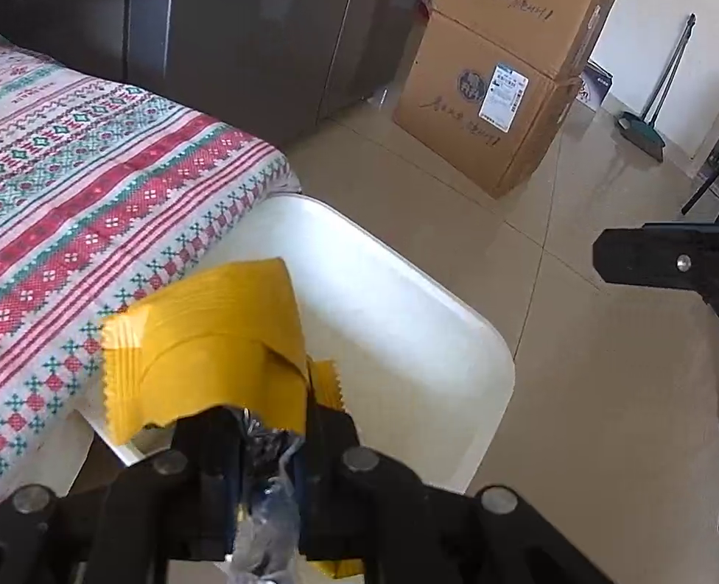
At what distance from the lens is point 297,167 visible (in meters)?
0.798

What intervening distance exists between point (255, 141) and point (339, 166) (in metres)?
0.584

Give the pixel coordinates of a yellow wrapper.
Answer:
(210,346)

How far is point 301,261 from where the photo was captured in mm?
360

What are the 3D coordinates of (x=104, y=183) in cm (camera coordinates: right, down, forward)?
(-13.7, -5.9, 21.2)

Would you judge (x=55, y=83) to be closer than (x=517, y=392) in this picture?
Yes

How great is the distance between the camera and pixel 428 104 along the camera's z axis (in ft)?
3.178

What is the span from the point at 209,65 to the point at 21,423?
0.456 m

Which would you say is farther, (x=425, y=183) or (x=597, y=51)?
(x=597, y=51)

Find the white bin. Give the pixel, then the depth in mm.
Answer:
(475,357), 319 mm

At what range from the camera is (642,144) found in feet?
6.027

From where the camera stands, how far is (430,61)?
910mm

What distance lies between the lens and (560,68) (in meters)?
0.756

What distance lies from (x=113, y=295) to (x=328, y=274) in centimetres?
20.3

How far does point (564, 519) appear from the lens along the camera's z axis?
1.763 ft

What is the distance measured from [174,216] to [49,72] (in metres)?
0.216

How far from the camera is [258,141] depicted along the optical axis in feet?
0.931

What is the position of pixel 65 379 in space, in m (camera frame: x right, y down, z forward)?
(-0.110, 0.036, 0.144)

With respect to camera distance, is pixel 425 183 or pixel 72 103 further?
pixel 425 183
